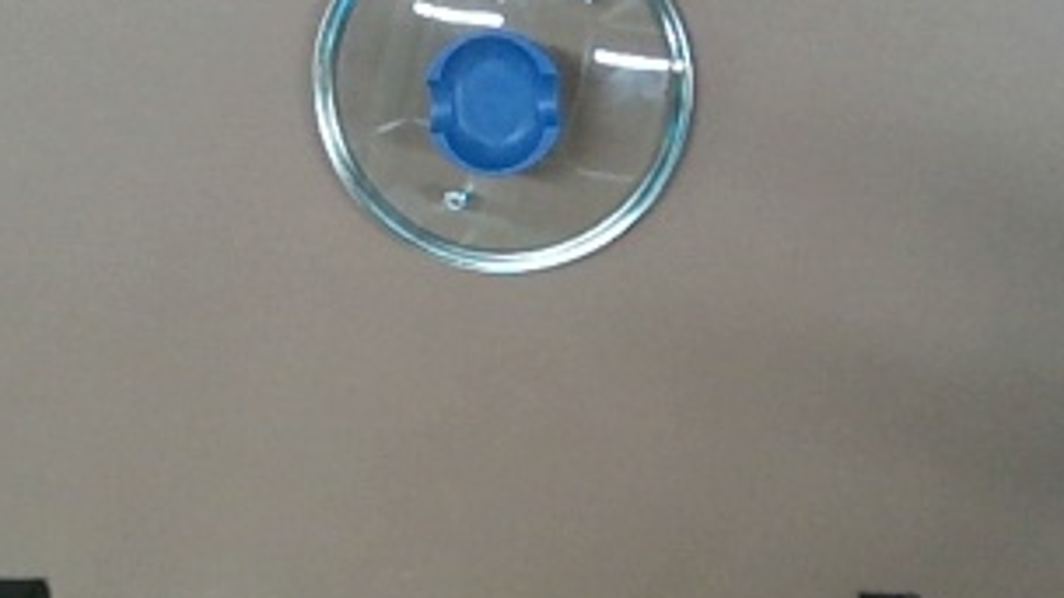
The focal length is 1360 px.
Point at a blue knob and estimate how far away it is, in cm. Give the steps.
Pixel: (495, 89)
Opposite edges: (489, 32), (500, 171)
Apparent size = √((500 − 489)² + (171 − 32)²) = 139 px
Real size ≈ 5.9 cm
Depth = focal length × real size ÷ apparent size = 1360 × 5.9 ÷ 139 = 57.7 cm
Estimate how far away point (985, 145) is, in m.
0.62
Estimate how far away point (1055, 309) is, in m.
0.63
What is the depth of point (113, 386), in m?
0.66
